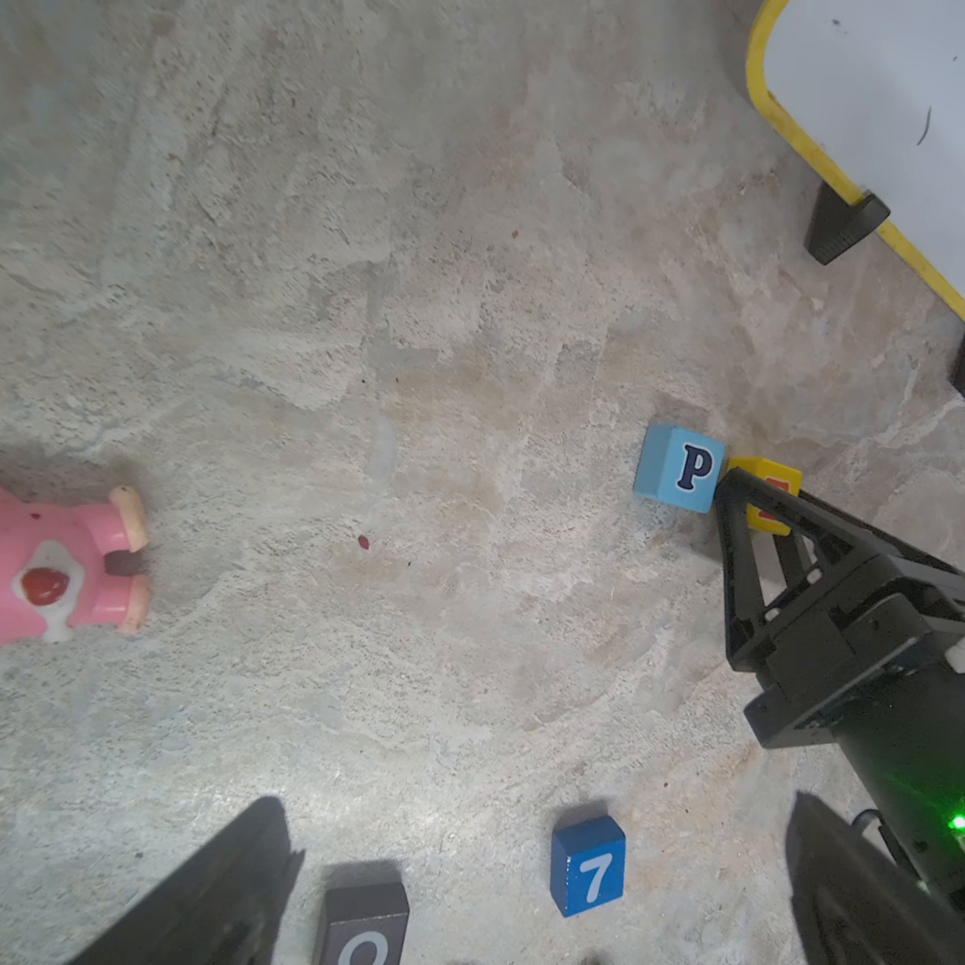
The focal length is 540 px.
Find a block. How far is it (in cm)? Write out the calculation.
Location: (588, 846)
Edge pixels: (552, 866), (623, 866)
Size in the image = 623 - 552 = 71 px
Actual size ~ 3.2 cm
Distance from the camera = focal length * actual size / size in the image = 540 * 3.2 / 71 = 24.3 cm
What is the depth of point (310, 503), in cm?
17.7
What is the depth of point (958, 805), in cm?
15.8
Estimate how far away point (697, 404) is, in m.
0.236
